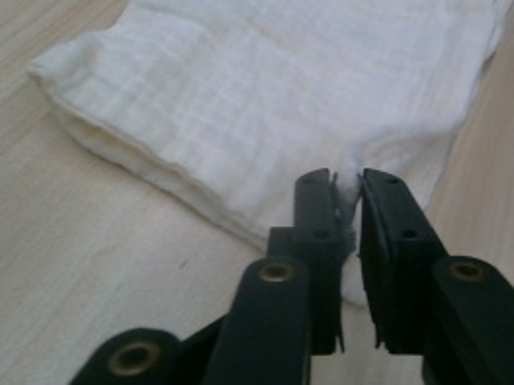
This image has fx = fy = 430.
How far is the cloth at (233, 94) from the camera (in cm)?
16.6
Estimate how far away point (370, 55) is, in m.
0.18
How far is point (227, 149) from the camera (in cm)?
13.8
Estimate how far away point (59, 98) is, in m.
0.14
